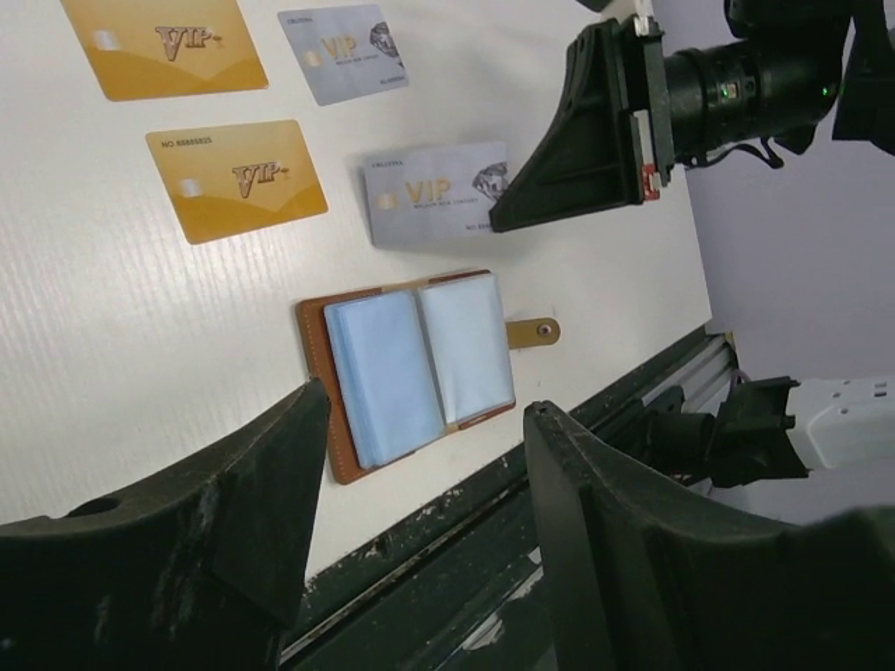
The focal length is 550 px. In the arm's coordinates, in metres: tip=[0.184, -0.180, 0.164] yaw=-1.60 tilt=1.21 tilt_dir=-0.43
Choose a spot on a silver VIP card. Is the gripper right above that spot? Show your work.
Silver VIP card: at (343, 45)
Where the gripper would land: (202, 420)
Gap right in the image ~ 0.065 m
Gap up in the image ~ 0.230 m
Image right, in the arm's axes = (cos(yaw), sin(yaw)) = (cos(-1.60), sin(-1.60)) = (-0.029, -1.000)
Image up, in the arm's axes = (-sin(yaw), cos(yaw)) = (1.000, -0.029)
Move = gap right * image right + gap up * image up = 0.065 * (-0.029, -1.000) + 0.230 * (1.000, -0.029) = (0.228, -0.072) m
Target = tip + move = (0.184, -0.180) + (0.228, -0.072) = (0.412, -0.252) m
Length of the move = sqrt(0.228**2 + (-0.072)**2) = 0.239 m
Lined up (within 0.02 m)? 0.239 >= 0.02, so no
